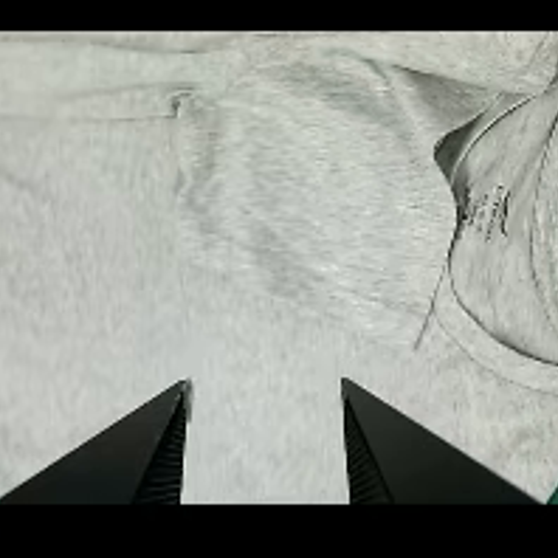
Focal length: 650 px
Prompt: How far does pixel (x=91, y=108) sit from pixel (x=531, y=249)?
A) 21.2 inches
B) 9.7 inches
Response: B) 9.7 inches

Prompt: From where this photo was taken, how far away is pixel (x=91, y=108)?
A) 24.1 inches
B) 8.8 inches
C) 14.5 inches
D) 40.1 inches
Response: C) 14.5 inches

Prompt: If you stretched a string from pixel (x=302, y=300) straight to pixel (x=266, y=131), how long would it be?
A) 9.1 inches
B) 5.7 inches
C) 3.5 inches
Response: C) 3.5 inches

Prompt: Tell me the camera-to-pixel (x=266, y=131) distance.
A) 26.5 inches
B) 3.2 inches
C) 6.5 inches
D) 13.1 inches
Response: D) 13.1 inches

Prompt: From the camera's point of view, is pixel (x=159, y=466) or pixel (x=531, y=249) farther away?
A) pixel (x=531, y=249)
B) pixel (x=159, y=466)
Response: A) pixel (x=531, y=249)

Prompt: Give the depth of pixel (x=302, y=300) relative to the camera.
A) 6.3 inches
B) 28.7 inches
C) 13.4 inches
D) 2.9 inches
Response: C) 13.4 inches

